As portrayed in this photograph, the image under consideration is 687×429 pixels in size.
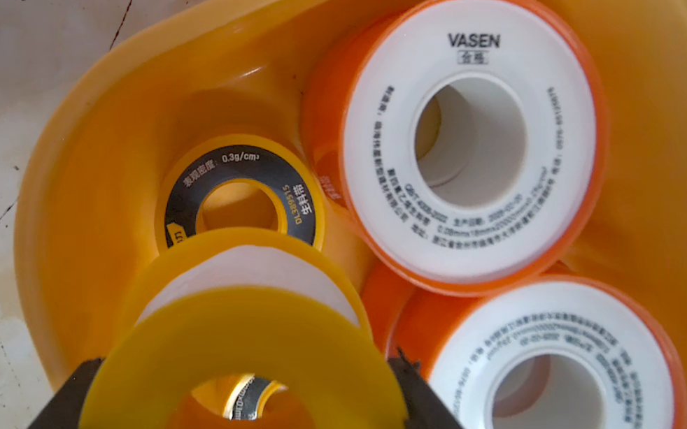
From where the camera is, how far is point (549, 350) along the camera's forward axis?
0.141 meters

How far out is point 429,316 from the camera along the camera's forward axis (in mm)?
149

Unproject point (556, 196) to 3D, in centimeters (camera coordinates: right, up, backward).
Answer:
(5.1, 0.6, -13.3)

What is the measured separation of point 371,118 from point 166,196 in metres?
0.067

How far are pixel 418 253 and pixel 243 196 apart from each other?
0.056 meters

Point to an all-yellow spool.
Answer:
(240, 418)

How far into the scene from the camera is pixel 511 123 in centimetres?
13.2

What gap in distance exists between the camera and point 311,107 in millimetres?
141

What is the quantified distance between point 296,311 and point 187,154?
8.1 cm

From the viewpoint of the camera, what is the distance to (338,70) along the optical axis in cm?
12.6

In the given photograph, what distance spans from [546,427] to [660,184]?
70mm

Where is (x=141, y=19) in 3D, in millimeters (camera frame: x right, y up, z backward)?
(-65, 59, -136)

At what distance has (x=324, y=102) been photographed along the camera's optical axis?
130 mm

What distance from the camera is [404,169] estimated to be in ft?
0.392

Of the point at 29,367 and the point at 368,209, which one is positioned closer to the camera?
the point at 368,209

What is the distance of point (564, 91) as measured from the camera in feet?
0.415

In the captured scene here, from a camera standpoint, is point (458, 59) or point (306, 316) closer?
point (306, 316)

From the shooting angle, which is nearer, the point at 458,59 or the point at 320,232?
the point at 458,59
